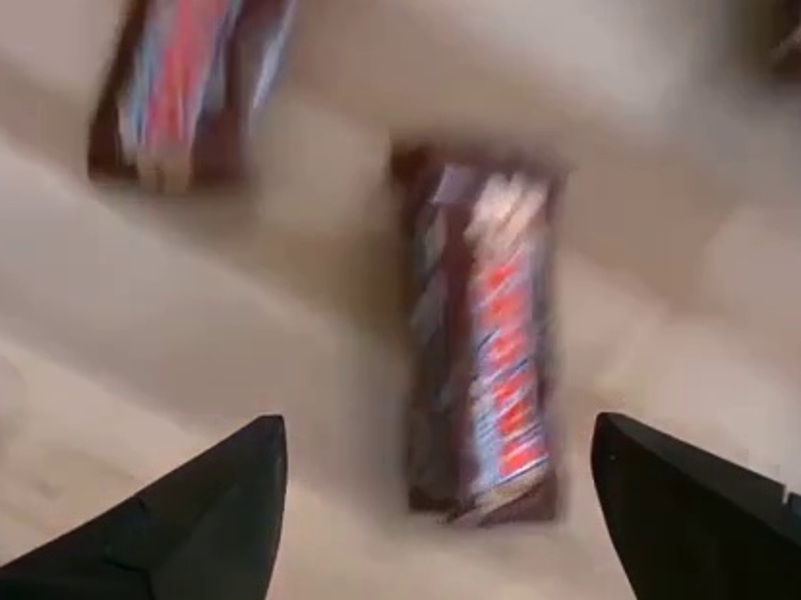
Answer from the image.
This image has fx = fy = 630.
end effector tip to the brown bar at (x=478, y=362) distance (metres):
0.042
